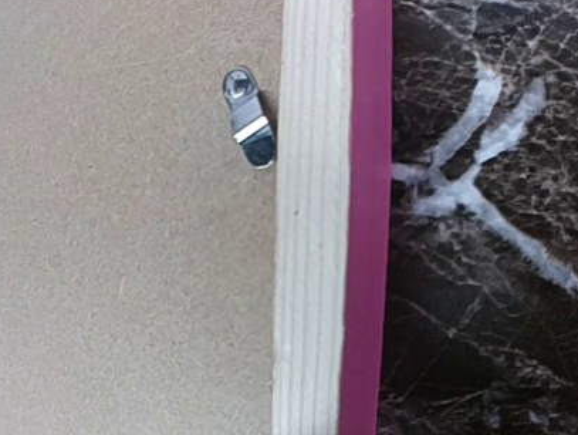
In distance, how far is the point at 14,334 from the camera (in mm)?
164

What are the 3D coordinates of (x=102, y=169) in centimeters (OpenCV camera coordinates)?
(-5.3, -1.4, 13.2)

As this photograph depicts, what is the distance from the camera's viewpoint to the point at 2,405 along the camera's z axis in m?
0.176

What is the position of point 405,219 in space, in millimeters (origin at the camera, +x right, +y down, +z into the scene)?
(23, 0, 94)

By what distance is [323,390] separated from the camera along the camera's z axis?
0.267 feet

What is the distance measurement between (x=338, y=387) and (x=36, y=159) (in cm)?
13.0

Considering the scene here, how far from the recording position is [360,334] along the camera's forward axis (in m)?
0.084

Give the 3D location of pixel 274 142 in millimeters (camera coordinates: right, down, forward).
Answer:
(-3, -15, 100)

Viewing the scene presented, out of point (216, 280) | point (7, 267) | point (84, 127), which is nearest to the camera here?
point (216, 280)

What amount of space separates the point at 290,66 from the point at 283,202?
2.5 centimetres

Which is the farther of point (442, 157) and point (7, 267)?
point (7, 267)

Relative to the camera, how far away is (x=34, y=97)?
0.154m

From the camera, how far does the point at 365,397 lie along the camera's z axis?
0.086m

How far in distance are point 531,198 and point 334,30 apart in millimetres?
46

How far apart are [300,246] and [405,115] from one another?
0.113ft

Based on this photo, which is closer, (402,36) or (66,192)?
(402,36)

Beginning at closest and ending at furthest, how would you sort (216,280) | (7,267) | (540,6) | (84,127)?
(540,6)
(216,280)
(84,127)
(7,267)

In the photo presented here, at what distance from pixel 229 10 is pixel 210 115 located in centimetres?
2.6

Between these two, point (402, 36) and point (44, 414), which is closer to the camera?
point (402, 36)

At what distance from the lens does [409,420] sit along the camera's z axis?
0.092 metres

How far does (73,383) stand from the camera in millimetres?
143

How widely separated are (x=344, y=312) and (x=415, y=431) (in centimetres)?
3.5

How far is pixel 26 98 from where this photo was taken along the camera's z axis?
15.8 centimetres
